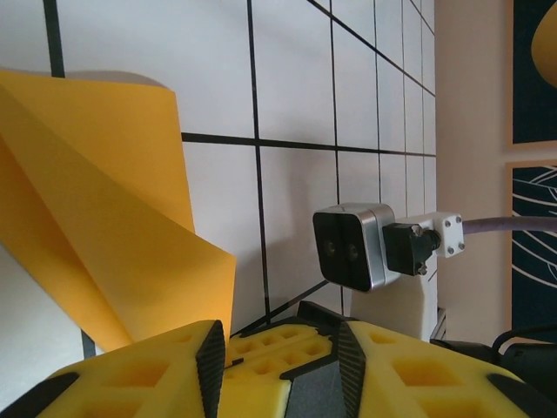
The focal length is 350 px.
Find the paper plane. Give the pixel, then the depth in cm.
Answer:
[96, 219], 11.1 cm

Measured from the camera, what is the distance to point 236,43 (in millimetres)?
176

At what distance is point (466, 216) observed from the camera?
2.086 ft

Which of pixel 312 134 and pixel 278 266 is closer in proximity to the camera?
pixel 278 266

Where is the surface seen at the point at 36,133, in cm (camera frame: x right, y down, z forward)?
(-7.1, -2.3, 10.0)

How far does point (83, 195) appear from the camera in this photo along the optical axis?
0.108 m

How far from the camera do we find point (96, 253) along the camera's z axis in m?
0.112

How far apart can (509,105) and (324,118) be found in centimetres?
50.5

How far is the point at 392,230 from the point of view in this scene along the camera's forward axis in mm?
162

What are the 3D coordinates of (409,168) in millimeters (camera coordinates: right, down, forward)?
(175, -56, 452)

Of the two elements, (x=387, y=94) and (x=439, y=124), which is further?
(x=439, y=124)

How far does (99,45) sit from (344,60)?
0.699 ft

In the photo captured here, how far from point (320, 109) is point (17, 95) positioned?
0.624ft

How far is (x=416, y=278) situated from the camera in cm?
16.9

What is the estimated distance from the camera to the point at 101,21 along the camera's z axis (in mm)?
119

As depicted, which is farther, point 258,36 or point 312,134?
point 312,134

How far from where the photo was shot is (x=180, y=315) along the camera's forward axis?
0.425ft

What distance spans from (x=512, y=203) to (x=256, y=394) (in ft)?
2.087
